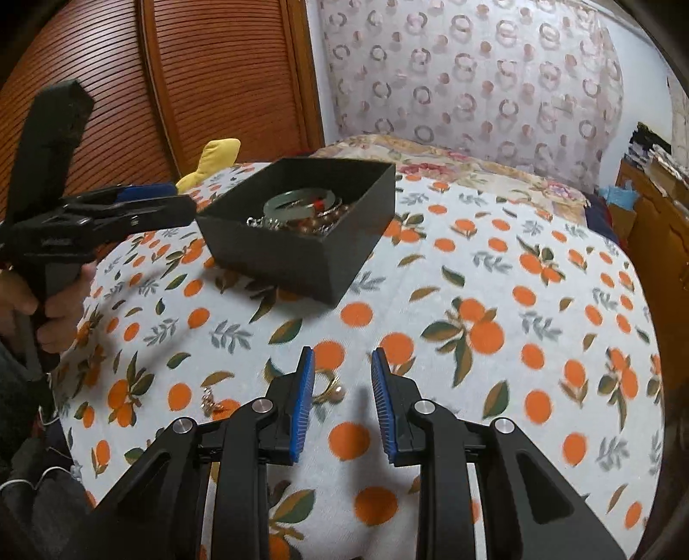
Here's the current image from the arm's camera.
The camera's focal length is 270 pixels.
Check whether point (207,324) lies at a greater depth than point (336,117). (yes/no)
no

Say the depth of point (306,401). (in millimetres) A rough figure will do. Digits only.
94

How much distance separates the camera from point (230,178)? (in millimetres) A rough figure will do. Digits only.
402

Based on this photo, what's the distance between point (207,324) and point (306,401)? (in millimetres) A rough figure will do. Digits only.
128

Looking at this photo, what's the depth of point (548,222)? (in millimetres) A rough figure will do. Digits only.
231

